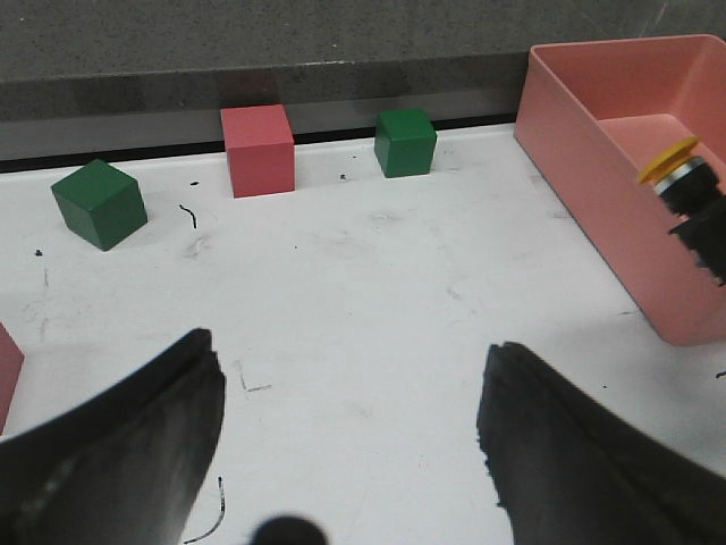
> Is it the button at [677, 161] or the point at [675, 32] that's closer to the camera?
The closer one is the button at [677, 161].
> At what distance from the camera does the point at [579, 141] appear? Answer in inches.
20.1 inches or so.
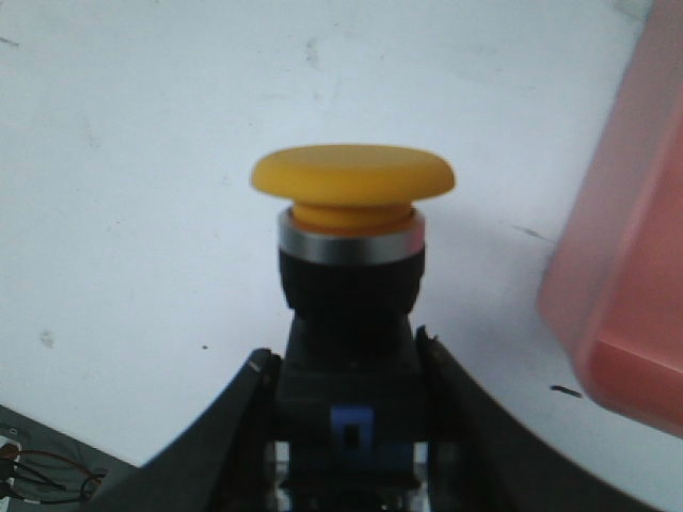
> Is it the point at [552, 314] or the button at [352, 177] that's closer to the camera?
The closer one is the button at [352, 177].
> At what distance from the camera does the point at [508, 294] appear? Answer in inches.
10.8 inches or so.
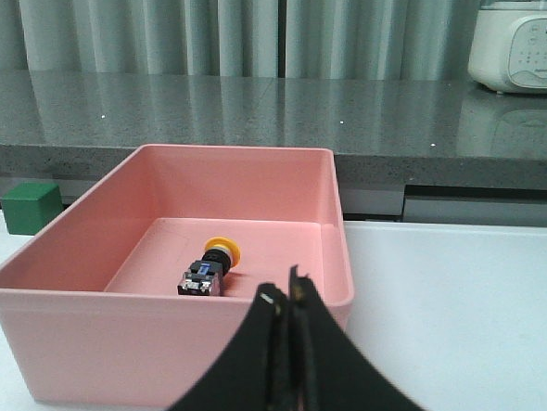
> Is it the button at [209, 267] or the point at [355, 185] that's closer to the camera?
The closer one is the button at [209, 267].
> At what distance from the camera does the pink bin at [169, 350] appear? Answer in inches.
12.0 inches or so.
